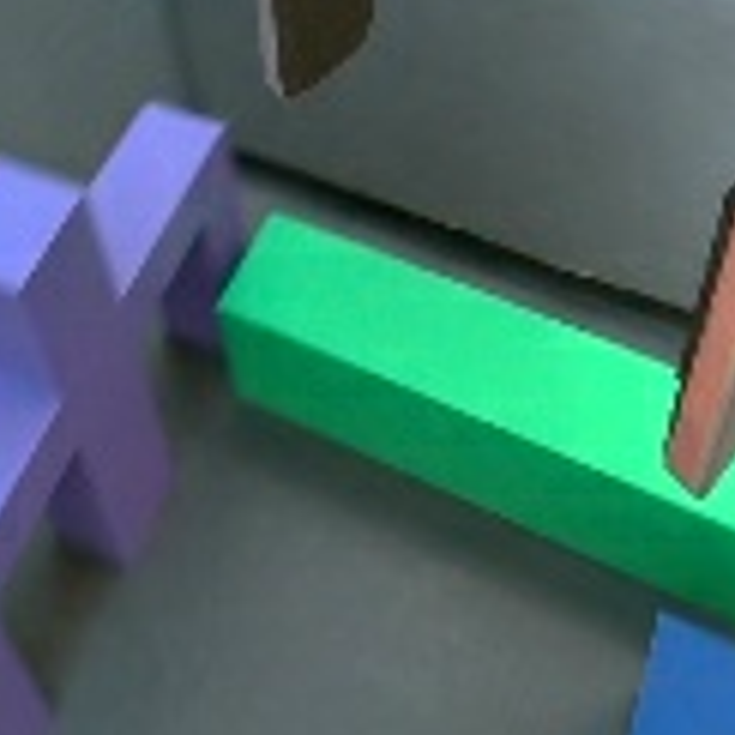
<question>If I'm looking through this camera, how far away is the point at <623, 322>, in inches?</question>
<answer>13.7 inches</answer>
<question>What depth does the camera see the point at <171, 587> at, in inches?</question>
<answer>12.3 inches</answer>
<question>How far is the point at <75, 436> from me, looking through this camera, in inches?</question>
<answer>10.8 inches</answer>
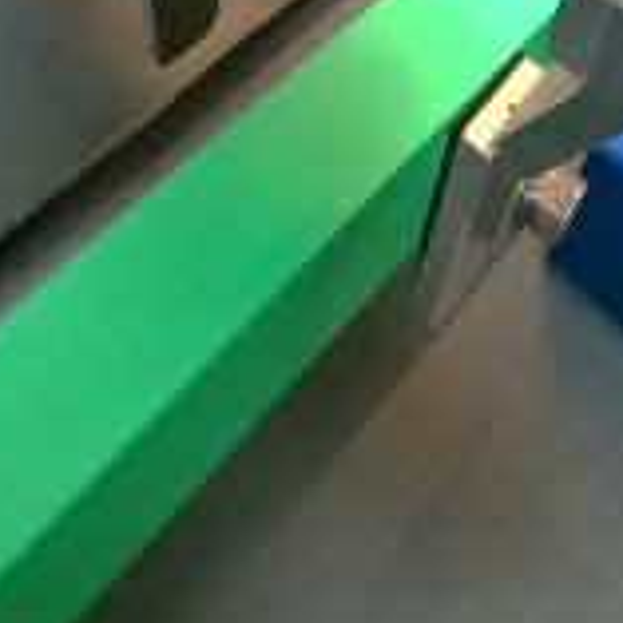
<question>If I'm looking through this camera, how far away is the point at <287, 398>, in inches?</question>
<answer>6.5 inches</answer>
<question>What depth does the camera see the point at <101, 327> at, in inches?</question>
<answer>5.1 inches</answer>
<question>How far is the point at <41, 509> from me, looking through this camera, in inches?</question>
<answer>4.4 inches</answer>
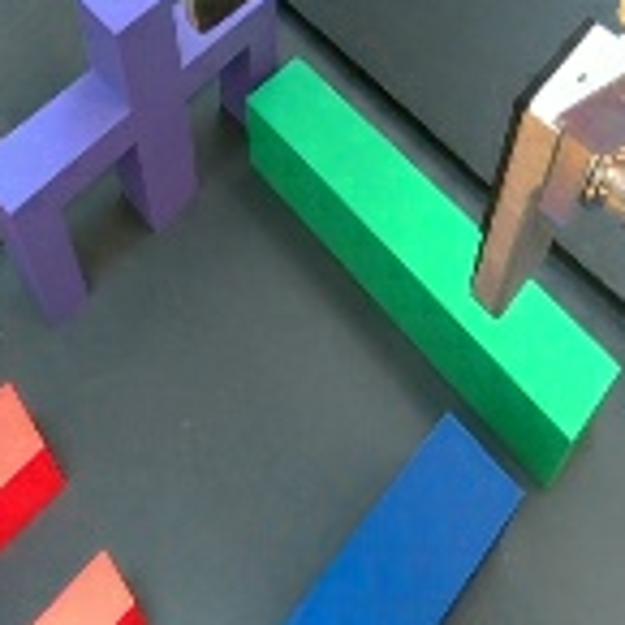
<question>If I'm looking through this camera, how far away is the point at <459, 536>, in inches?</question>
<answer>9.9 inches</answer>
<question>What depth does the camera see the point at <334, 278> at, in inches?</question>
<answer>13.6 inches</answer>
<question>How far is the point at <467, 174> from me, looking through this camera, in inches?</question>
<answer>14.8 inches</answer>
